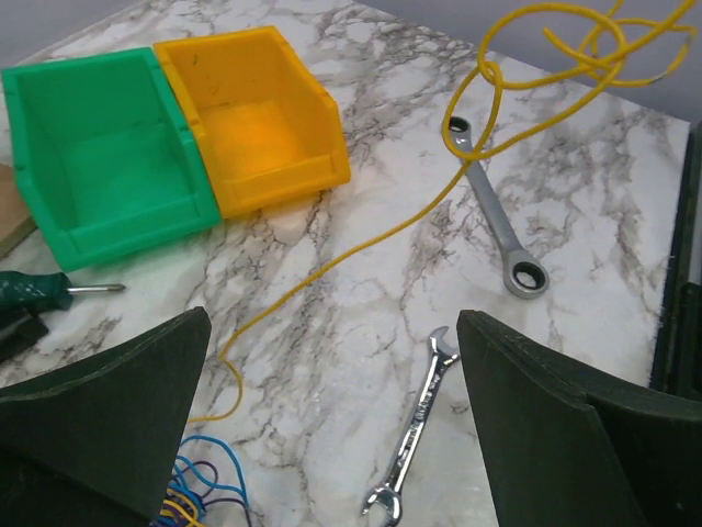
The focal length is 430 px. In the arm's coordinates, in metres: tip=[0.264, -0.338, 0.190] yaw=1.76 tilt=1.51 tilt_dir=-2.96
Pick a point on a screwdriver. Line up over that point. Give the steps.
Screwdriver: at (40, 293)
Where the gripper would land: (328, 449)
Error right in the image ≈ -0.209 m
Error up in the image ≈ 0.094 m
Image right, in the arm's axes = (cos(yaw), sin(yaw)) = (cos(1.76), sin(1.76)) = (-0.188, 0.982)
Image up, in the arm's axes = (-sin(yaw), cos(yaw)) = (-0.982, -0.188)
Move = error right × image right + error up × image up = -0.209 × (-0.188, 0.982) + 0.094 × (-0.982, -0.188) = (-0.053, -0.223) m
Target = tip + move = (0.264, -0.338) + (-0.053, -0.223) = (0.211, -0.561) m
Distance to move = √((-0.053)² + (-0.223)²) = 0.229 m
Lined up before the move (within 0.02 m)? 0.229 ≥ 0.02, so no
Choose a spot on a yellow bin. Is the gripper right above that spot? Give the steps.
Yellow bin: at (264, 121)
Where the gripper would land: (328, 449)
Error right in the image ≈ -0.079 m
Error up in the image ≈ 0.327 m
Image right, in the arm's axes = (cos(yaw), sin(yaw)) = (cos(1.76), sin(1.76)) = (-0.188, 0.982)
Image up, in the arm's axes = (-sin(yaw), cos(yaw)) = (-0.982, -0.188)
Move = error right × image right + error up × image up = -0.079 × (-0.188, 0.982) + 0.327 × (-0.982, -0.188) = (-0.306, -0.139) m
Target = tip + move = (0.264, -0.338) + (-0.306, -0.139) = (-0.042, -0.477) m
Distance to move = √((-0.306)² + (-0.139)²) = 0.336 m
Lined up (within 0.02 m)? 0.336 ≥ 0.02, so no
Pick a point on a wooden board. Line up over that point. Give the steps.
Wooden board: at (15, 219)
Where the gripper would land: (328, 449)
Error right in the image ≈ -0.264 m
Error up in the image ≈ 0.170 m
Image right, in the arm's axes = (cos(yaw), sin(yaw)) = (cos(1.76), sin(1.76)) = (-0.188, 0.982)
Image up, in the arm's axes = (-sin(yaw), cos(yaw)) = (-0.982, -0.188)
Move = error right × image right + error up × image up = -0.264 × (-0.188, 0.982) + 0.170 × (-0.982, -0.188) = (-0.117, -0.291) m
Target = tip + move = (0.264, -0.338) + (-0.117, -0.291) = (0.147, -0.629) m
Distance to move = √((-0.117)² + (-0.291)²) = 0.314 m
Lined up before the move (within 0.02 m)? 0.314 ≥ 0.02, so no
